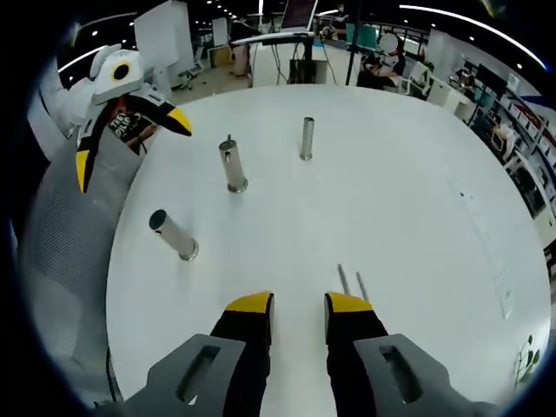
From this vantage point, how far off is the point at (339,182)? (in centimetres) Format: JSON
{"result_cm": 23.0}
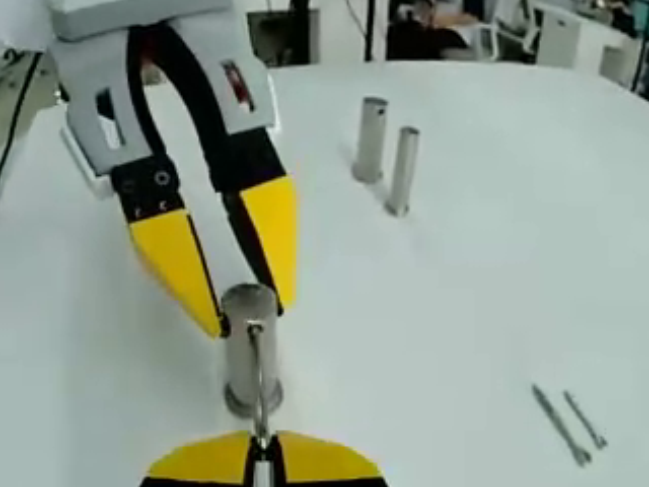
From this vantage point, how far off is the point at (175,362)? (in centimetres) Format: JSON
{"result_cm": 19.5}
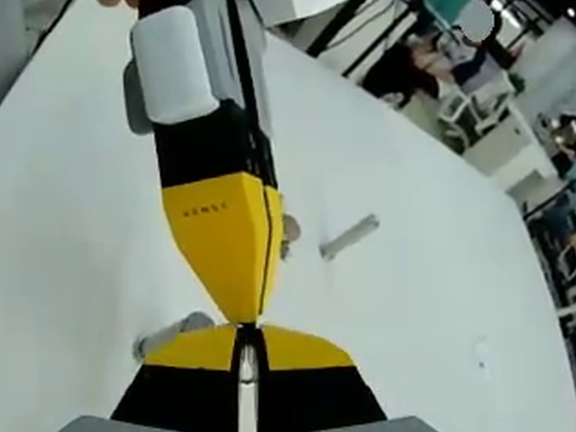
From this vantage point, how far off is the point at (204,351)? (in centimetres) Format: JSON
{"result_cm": 9.7}
